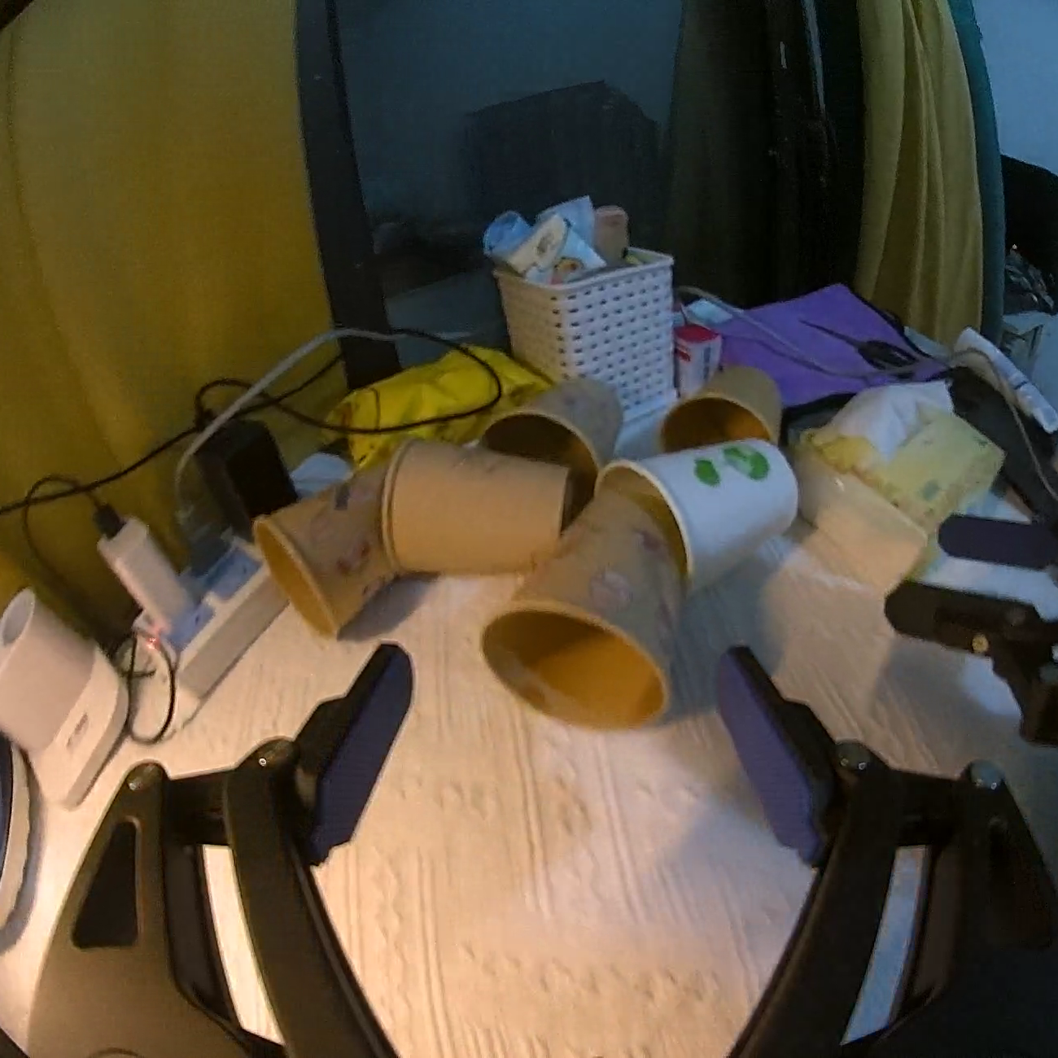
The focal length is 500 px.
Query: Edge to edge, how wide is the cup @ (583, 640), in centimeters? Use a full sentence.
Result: The estimated width of the cup @ (583, 640) is 5.9 cm.
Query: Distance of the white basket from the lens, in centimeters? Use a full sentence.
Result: Looking through the camera, the white basket is about 30.6 cm away.
